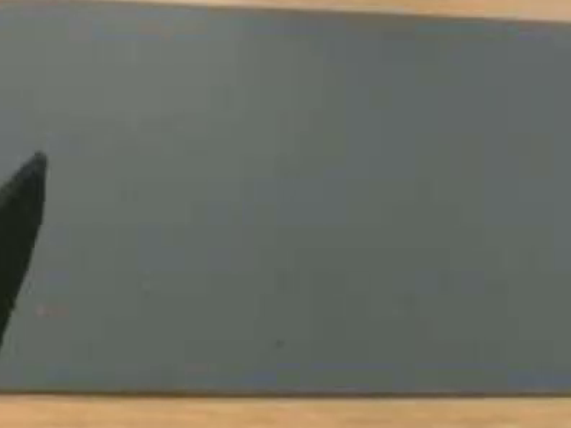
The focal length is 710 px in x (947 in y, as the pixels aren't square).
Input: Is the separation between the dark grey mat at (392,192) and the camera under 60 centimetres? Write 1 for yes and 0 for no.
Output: 1
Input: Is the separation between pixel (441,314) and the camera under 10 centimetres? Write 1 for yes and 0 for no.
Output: 0
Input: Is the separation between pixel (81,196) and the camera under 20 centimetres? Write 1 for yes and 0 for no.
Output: 0
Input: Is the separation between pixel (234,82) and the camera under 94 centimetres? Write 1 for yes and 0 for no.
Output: 1
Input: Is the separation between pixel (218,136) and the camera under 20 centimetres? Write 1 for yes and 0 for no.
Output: 0
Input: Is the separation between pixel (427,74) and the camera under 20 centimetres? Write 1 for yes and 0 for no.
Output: 0
